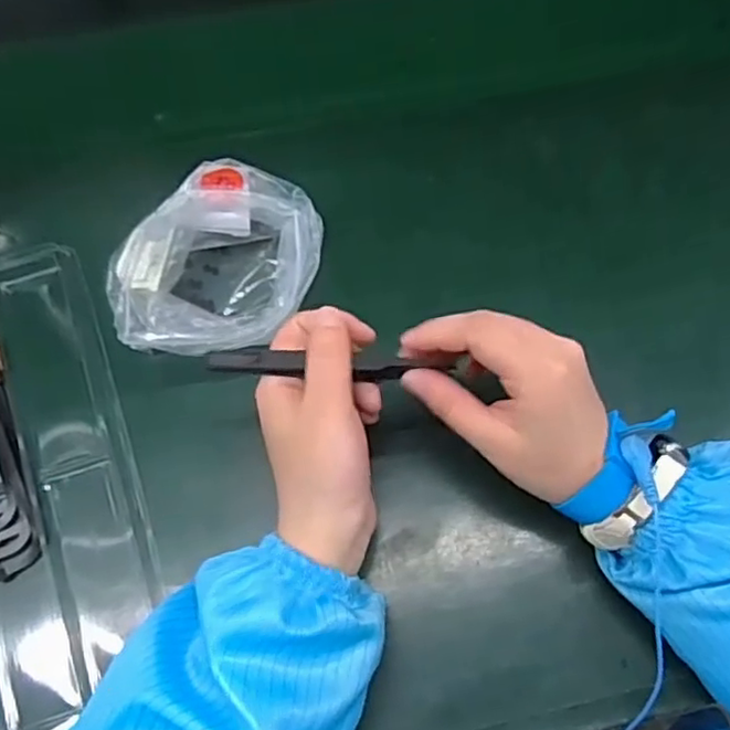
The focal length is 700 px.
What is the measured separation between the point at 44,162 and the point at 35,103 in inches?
1.63

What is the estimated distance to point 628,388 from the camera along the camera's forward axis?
1.357 feet

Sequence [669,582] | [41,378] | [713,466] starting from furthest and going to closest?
1. [41,378]
2. [713,466]
3. [669,582]

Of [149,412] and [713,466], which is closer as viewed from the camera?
[713,466]

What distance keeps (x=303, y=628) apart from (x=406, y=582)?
0.089 m

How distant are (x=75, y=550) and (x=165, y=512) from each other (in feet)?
0.161

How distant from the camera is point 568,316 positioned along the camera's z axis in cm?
43.6

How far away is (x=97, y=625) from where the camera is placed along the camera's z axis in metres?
0.357

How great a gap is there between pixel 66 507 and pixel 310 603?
0.162m

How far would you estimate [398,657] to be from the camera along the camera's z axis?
0.342 meters

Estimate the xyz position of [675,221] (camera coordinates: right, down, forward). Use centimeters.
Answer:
(20.0, -8.8, 44.7)

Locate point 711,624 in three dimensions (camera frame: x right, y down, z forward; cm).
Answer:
(16.0, 12.1, 29.5)

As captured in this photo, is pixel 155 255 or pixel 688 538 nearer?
pixel 688 538

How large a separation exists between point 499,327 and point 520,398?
32 mm

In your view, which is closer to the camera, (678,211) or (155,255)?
(155,255)

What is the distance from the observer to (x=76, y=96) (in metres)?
0.507

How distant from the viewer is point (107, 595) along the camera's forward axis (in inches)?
14.47

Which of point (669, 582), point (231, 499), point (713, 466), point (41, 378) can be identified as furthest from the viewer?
point (41, 378)

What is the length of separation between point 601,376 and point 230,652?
270mm

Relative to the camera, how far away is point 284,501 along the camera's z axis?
1.048 feet

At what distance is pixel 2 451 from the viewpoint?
1.290 ft

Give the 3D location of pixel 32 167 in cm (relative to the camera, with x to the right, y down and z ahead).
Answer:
(-20.7, -11.8, 48.3)

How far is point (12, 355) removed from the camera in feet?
1.394
